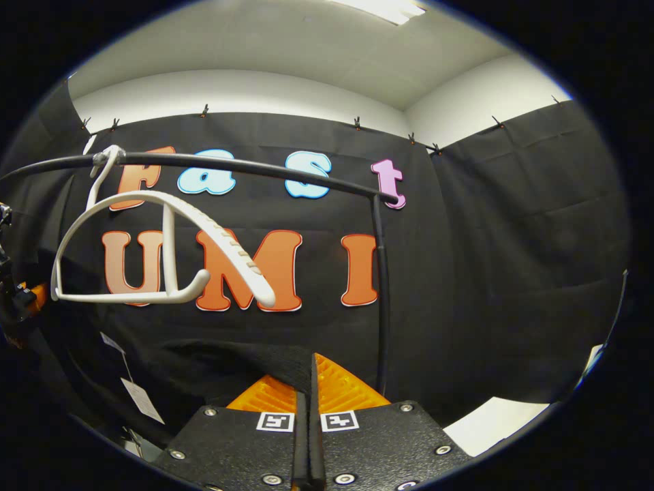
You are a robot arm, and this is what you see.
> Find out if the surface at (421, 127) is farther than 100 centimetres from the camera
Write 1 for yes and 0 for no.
1
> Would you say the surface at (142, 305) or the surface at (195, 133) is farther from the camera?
the surface at (195, 133)
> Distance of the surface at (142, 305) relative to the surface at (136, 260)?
19.9 centimetres
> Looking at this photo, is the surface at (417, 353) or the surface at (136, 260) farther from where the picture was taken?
the surface at (417, 353)
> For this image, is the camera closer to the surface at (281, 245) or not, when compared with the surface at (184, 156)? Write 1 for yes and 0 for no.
0
